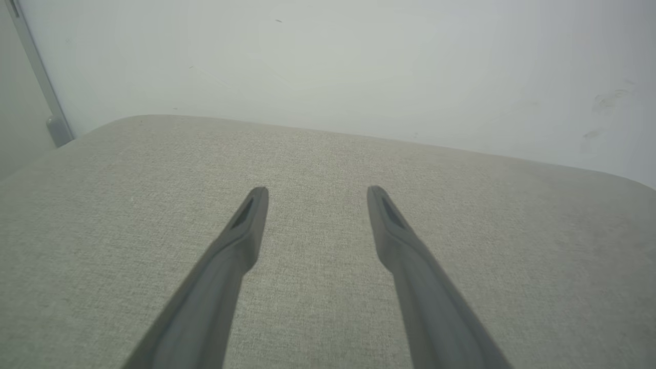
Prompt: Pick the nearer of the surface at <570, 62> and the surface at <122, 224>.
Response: The surface at <122, 224> sits closer.

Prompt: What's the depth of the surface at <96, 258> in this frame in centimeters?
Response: The depth is 20.1cm.

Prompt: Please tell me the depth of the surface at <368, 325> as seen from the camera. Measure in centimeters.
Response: Its depth is about 18.4cm.

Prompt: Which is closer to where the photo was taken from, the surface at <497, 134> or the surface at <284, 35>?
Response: The surface at <284, 35> is the nearer one.

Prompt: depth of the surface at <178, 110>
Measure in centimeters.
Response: Depth: 67.6cm.

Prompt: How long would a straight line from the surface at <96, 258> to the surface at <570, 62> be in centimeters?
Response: My estimate is 90.0cm.

